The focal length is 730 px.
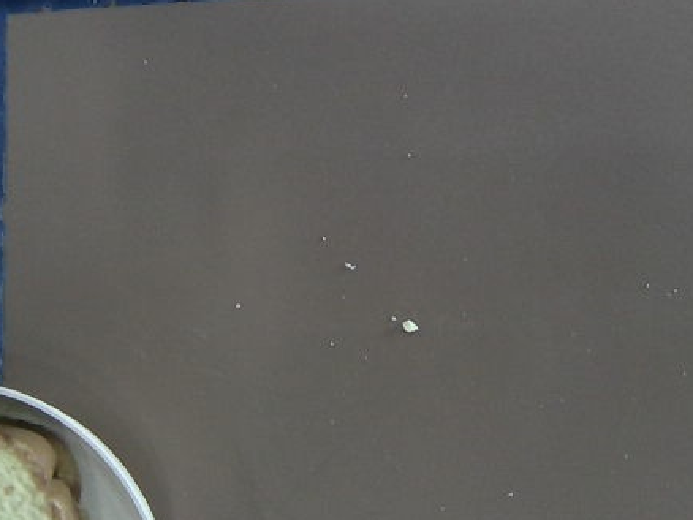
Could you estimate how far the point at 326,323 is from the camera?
1.129 ft

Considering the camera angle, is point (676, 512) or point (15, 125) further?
point (15, 125)

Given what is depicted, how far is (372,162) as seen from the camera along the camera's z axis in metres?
0.34

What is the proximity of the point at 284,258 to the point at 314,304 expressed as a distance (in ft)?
0.09

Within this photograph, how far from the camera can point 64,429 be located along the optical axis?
0.36m

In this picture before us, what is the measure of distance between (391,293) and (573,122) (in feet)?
0.37

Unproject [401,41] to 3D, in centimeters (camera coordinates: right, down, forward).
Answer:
(2.5, -10.1, 33.3)

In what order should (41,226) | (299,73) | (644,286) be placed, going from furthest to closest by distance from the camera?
(41,226)
(299,73)
(644,286)

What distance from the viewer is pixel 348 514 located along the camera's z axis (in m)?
0.34

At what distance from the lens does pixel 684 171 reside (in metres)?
0.31

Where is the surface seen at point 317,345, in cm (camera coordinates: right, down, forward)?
(-1.4, 4.0, 34.5)

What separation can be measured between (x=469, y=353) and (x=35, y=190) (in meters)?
0.23

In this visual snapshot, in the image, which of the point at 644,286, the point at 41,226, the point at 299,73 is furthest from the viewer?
the point at 41,226

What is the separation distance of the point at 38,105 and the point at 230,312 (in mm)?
144

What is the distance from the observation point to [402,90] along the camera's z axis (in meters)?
0.33

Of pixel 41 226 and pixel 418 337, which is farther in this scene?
pixel 41 226

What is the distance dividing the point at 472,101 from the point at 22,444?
25.9cm

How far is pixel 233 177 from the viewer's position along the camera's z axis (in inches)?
13.77

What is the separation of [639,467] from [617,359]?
0.05m

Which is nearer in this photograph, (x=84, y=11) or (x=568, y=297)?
(x=568, y=297)

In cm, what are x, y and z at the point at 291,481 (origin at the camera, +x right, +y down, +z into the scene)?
(-2.5, 10.4, 35.0)

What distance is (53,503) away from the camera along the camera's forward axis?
34.0 cm

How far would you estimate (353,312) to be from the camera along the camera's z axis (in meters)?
0.34
